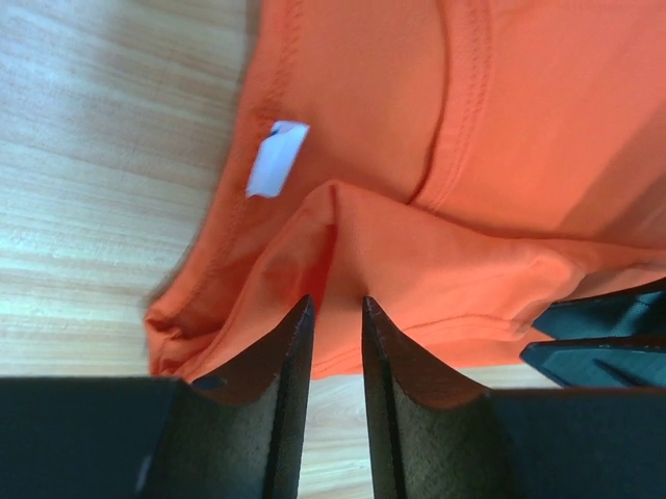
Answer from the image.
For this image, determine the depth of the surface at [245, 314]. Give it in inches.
about 6.0 inches
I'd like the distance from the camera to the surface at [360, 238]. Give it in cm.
about 14.5 centimeters
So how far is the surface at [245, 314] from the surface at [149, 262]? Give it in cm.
about 3.9 centimeters
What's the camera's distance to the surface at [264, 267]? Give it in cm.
about 14.7 centimeters
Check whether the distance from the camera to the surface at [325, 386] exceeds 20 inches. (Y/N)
N
